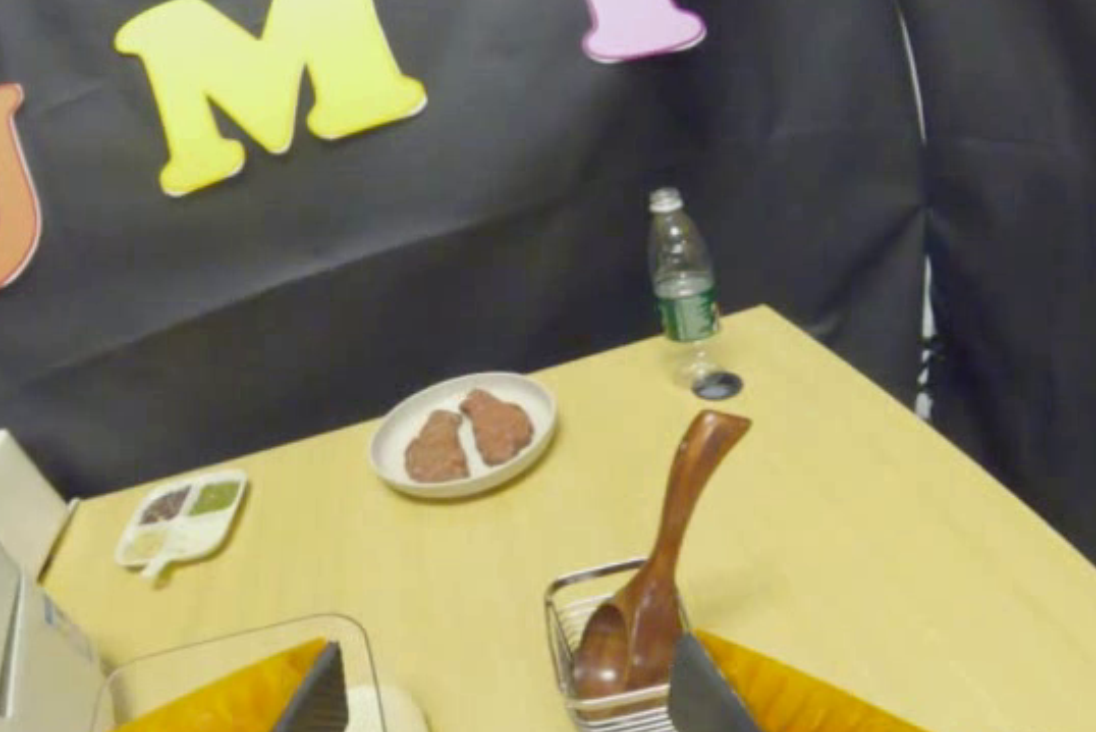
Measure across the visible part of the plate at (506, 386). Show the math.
Real size: about 20.1 cm
Edges: (371, 458), (554, 416)
Apparent size = sqrt((554 - 371)^2 + (458 - 416)^2) = 188 px
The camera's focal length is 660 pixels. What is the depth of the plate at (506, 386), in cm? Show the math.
Distance from the camera = focal length * real size / apparent size = 660 * 20.1 / 188 = 70.6 cm
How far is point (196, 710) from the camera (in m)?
0.105
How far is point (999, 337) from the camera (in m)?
0.777
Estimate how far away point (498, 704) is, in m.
0.388
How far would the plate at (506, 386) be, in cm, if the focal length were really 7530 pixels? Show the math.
Distance from the camera = focal length * real size / apparent size = 7530 * 20.1 / 188 = 805.1 cm
